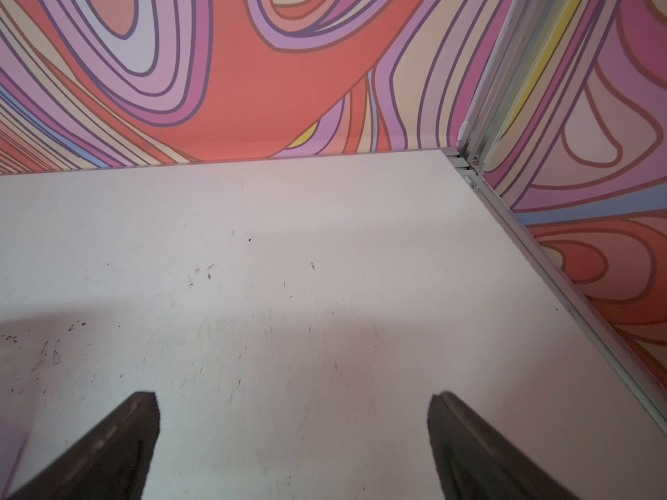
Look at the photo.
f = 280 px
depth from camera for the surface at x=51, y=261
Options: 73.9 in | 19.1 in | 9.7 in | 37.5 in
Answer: 9.7 in
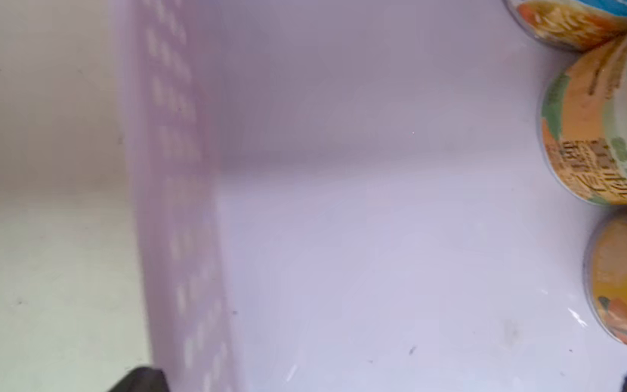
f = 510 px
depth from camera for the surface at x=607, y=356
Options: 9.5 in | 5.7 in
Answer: 9.5 in
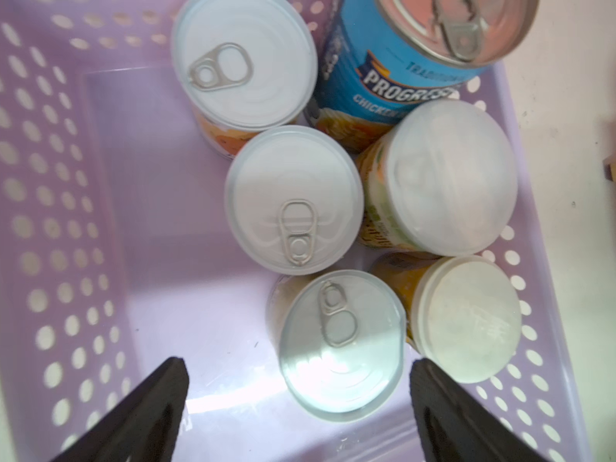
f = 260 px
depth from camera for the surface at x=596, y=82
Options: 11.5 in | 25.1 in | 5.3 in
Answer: 11.5 in
